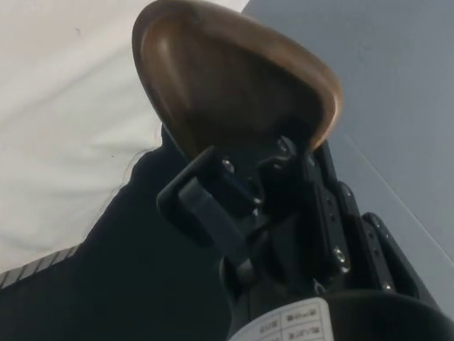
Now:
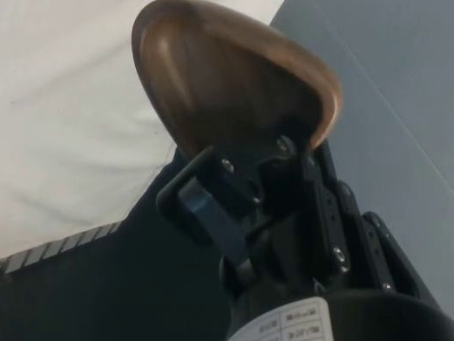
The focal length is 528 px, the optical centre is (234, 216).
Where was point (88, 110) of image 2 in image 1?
[48, 139]
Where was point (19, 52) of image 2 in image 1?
out of view
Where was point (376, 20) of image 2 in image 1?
[312, 39]
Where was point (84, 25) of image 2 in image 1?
[45, 60]
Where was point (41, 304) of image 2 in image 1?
[3, 335]
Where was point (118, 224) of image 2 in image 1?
[75, 248]
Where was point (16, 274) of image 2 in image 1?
out of view
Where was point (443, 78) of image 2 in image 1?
[378, 91]
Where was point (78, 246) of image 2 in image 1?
[36, 273]
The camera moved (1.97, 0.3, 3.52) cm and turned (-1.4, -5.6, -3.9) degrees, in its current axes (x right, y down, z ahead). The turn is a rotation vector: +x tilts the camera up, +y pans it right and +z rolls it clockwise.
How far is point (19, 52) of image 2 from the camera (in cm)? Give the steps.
Match in image 1: out of view, so can't triangulate
Estimated depth ≈ 51.1 cm
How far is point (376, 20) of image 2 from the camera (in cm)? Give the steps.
Match in image 1: (312, 39)
Lens distortion: small
Corrected for the turn = (312, 39) rotated by (1.4, 5.6, 3.9) degrees = (379, 28)
Shift in y = 28 - 20 = 8 px, too small to triangulate
Estimated depth ≈ 117.9 cm
